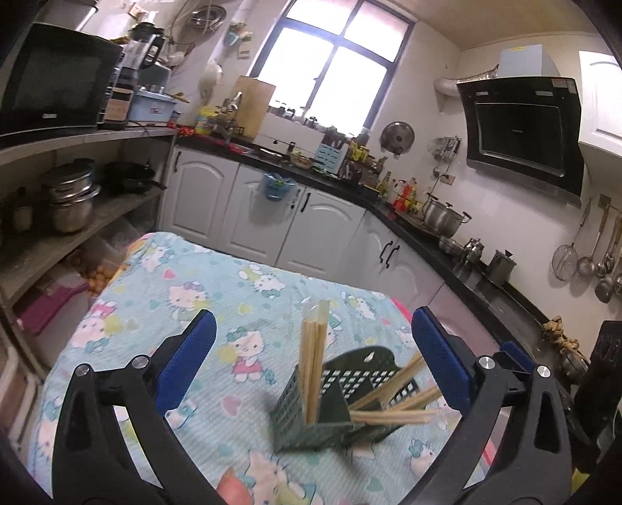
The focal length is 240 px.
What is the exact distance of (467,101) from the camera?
1062 mm

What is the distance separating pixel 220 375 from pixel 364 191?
62.86 inches

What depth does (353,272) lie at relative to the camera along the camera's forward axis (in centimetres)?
143.9

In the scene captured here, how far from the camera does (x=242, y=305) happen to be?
467mm

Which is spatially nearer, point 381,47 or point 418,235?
point 418,235

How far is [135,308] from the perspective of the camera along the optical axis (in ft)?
1.06

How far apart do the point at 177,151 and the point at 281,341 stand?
1263 millimetres

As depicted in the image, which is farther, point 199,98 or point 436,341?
point 199,98

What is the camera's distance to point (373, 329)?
0.55 meters

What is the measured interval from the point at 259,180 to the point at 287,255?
0.52m

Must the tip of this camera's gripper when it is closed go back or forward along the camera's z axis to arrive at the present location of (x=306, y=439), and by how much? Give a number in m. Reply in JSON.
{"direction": "forward", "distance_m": 0.085}

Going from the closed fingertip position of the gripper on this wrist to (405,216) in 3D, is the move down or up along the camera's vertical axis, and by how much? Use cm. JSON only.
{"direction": "up", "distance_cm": 21.4}

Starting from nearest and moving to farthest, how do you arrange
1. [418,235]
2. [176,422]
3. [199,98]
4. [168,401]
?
[168,401] < [176,422] < [418,235] < [199,98]

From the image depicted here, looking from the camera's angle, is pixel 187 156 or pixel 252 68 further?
pixel 252 68

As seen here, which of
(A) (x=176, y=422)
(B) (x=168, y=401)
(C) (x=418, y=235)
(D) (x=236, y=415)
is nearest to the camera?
(B) (x=168, y=401)

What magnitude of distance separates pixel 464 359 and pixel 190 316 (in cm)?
41.9

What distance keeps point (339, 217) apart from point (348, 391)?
125.7 cm

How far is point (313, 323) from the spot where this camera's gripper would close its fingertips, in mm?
112

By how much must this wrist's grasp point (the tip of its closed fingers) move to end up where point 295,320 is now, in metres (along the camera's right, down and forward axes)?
(-0.031, 0.118, 0.360)

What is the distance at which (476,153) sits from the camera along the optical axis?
1.18m

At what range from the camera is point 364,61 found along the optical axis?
1.61 m

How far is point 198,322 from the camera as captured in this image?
0.303ft

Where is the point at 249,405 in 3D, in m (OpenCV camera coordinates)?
(-0.086, 0.222, 0.278)

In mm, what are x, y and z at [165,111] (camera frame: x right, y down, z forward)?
(-758, -713, 935)

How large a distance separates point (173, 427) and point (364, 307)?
0.55 meters

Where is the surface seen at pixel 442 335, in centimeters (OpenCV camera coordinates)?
(5.4, 3.6, 8.2)

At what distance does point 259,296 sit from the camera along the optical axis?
1.678 feet
